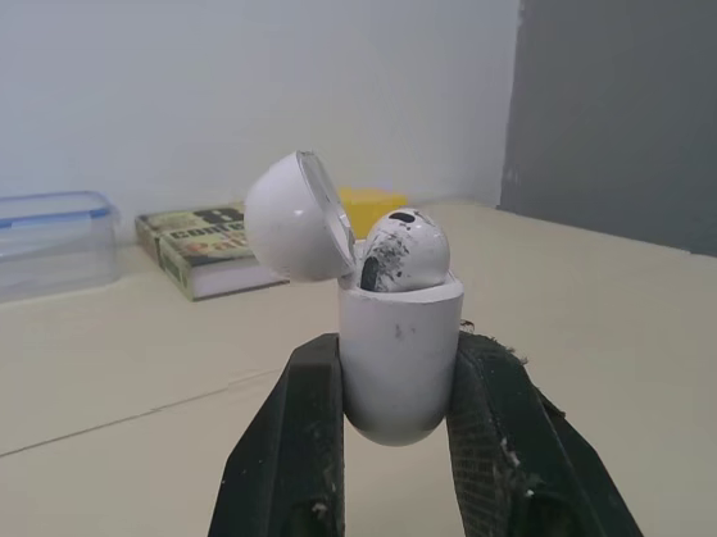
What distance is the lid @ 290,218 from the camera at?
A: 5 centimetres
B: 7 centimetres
B
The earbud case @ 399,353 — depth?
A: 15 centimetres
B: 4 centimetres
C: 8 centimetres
C
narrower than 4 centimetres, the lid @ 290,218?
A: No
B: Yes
B
